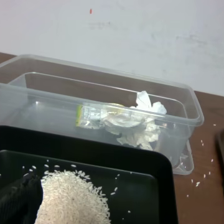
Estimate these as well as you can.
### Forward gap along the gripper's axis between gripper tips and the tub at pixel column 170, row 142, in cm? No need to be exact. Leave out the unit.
17

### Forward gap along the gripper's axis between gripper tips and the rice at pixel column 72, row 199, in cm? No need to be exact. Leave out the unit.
11

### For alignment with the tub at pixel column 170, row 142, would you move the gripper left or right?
right

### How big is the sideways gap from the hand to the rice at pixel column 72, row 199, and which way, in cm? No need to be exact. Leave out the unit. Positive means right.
-7

